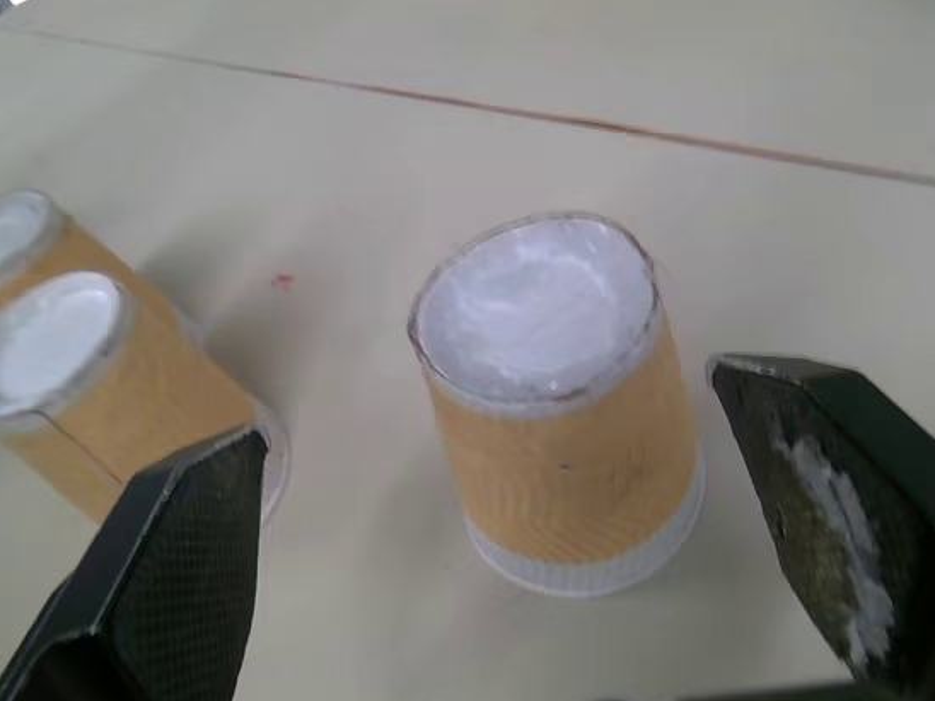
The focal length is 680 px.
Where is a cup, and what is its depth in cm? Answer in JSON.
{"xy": [560, 415], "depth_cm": 13.6}
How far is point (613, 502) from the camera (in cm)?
15.4
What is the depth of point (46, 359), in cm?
18.3
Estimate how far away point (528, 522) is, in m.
0.159
